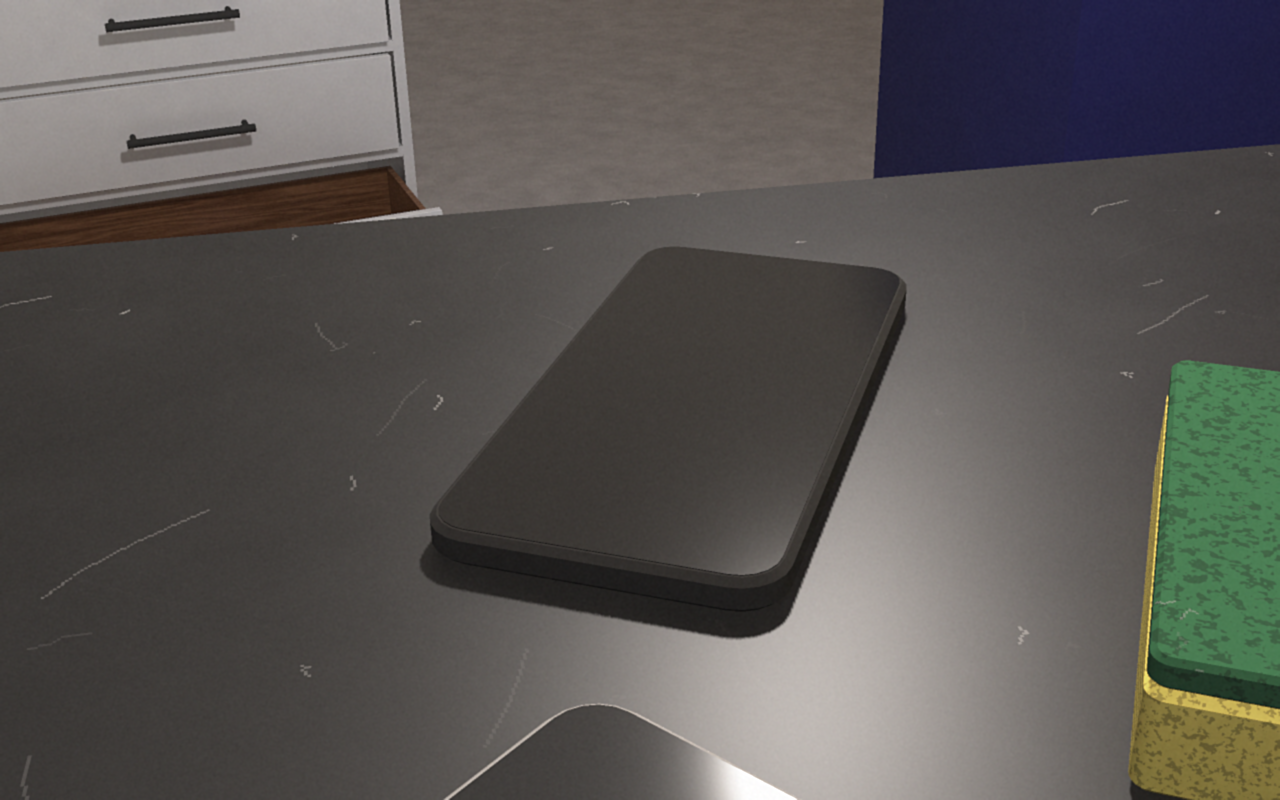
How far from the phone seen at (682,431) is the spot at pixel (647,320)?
A straight line from the spot at pixel (647,320) to the phone seen at (682,431) would be 5.9 centimetres long.
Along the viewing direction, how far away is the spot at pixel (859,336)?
Measured from the camera, the spot at pixel (859,336) is 37.5 centimetres away.
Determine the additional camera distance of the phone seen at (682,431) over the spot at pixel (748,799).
The distance from the camera to the phone seen at (682,431) exceeds that to the spot at pixel (748,799) by 10.2 centimetres.
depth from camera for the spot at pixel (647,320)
In this image, the depth of the spot at pixel (647,320) is roughly 38.6 centimetres.
